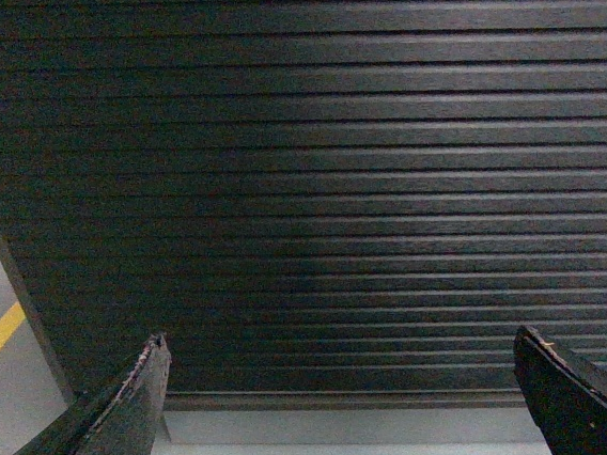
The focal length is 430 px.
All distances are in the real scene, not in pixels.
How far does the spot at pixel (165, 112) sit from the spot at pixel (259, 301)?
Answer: 0.211m
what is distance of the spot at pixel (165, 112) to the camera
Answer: 0.368m
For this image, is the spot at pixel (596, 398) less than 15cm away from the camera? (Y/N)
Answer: Y
